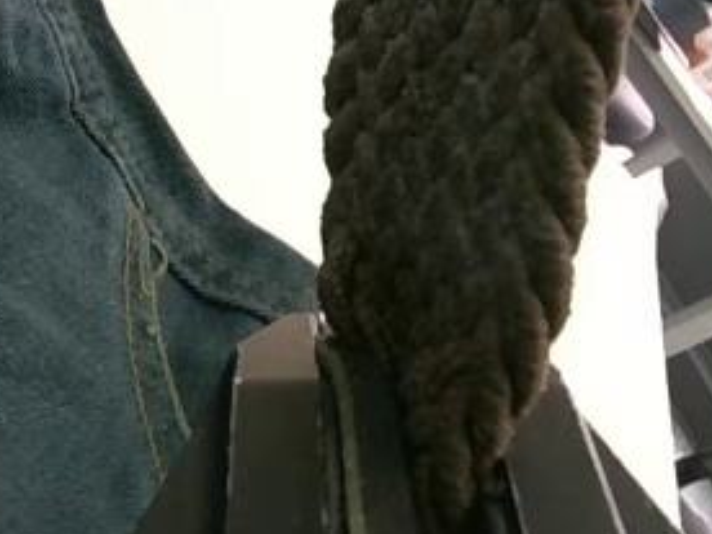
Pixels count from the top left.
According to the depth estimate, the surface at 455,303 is 67 millimetres from the camera.
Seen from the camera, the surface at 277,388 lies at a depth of 70 millimetres.
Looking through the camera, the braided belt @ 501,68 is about 68 millimetres away.
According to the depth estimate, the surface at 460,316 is 67 millimetres from the camera.
